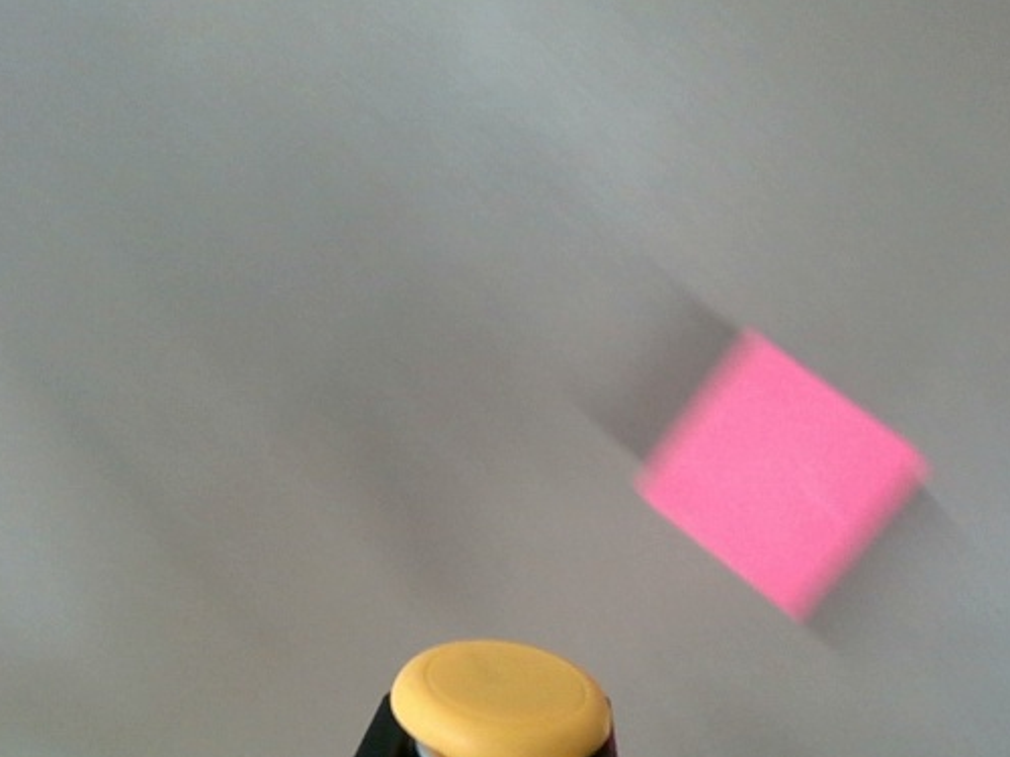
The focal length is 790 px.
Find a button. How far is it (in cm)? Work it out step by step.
Location: (507, 715)
Edges: (408, 665), (589, 755)
Size in pixels = √((589 - 408)² + (755 - 665)²) = 202 px
Real size ≈ 3.6 cm
Depth = focal length × real size / size in pixels = 790 × 3.6 / 202 = 14.1 cm
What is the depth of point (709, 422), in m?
0.228
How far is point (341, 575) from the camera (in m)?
0.334
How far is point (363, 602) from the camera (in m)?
0.333
